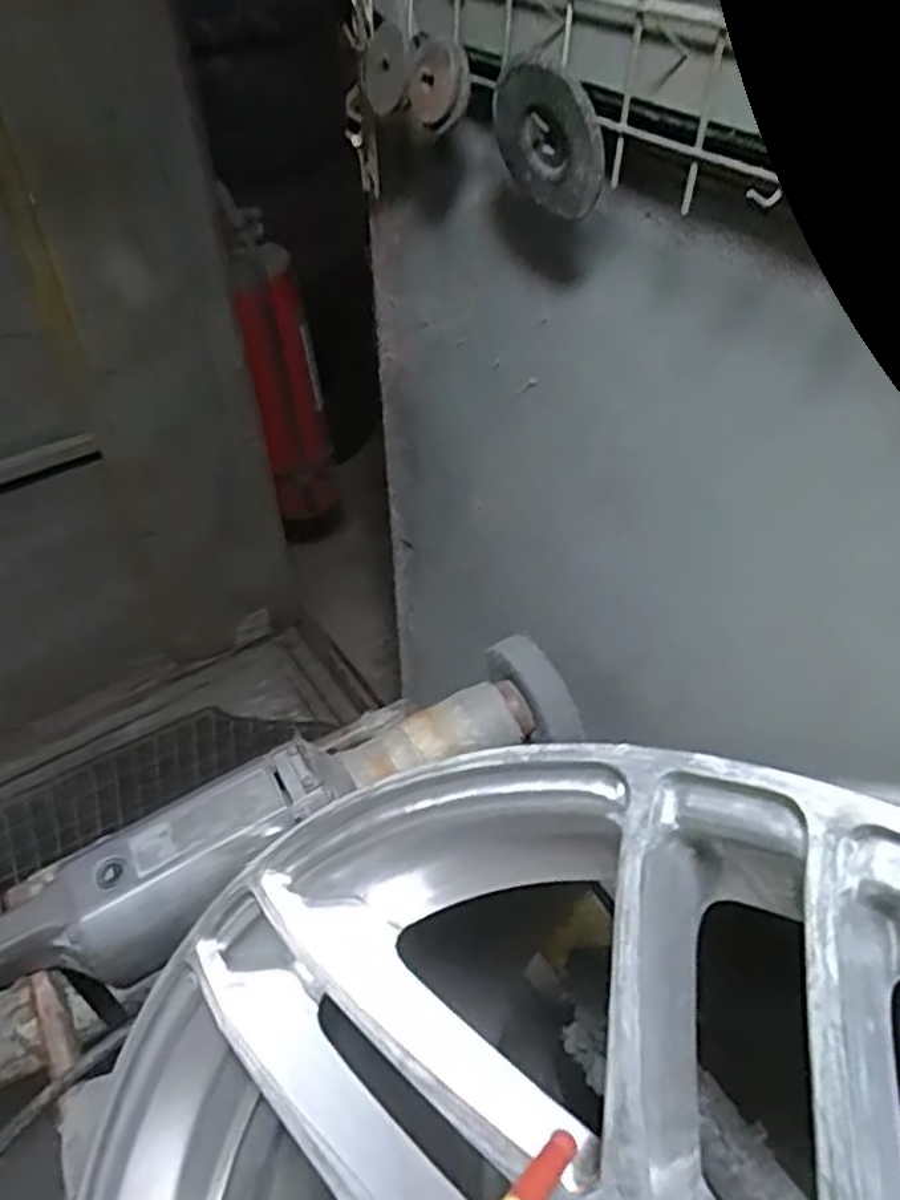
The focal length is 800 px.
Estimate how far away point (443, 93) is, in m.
0.55
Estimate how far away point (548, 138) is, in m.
0.49
